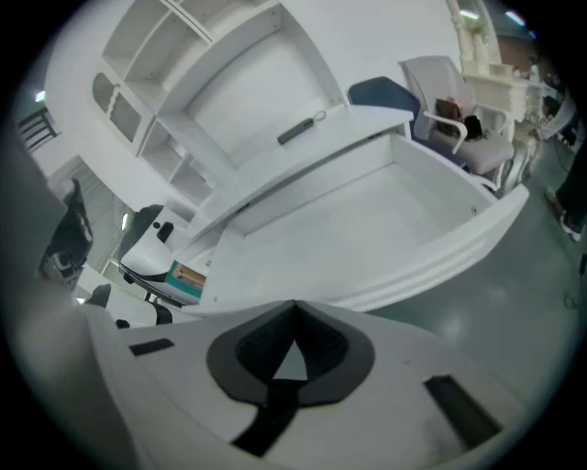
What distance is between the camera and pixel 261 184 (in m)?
0.318

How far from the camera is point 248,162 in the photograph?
0.667 meters

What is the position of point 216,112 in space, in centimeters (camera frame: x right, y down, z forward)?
(-44.0, -68.1, 57.7)

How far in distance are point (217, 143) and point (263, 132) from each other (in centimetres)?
30.6

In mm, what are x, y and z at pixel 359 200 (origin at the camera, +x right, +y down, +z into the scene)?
(147, -69, 286)

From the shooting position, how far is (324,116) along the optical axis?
18.21 inches

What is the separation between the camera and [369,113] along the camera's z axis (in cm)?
29.0

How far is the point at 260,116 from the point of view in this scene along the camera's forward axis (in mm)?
623

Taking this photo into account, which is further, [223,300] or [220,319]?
[223,300]

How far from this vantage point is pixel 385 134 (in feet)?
0.816

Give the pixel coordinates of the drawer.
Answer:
(367, 219)

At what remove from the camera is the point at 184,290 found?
26.56 inches

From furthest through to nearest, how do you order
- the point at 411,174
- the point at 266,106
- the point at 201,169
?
the point at 201,169 → the point at 266,106 → the point at 411,174

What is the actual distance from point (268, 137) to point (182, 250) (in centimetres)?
74.8

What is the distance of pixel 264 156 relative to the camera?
1.760 feet

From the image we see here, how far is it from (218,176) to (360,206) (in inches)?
27.86

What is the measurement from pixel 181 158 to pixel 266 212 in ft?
2.962

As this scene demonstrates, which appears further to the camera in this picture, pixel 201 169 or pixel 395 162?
pixel 201 169
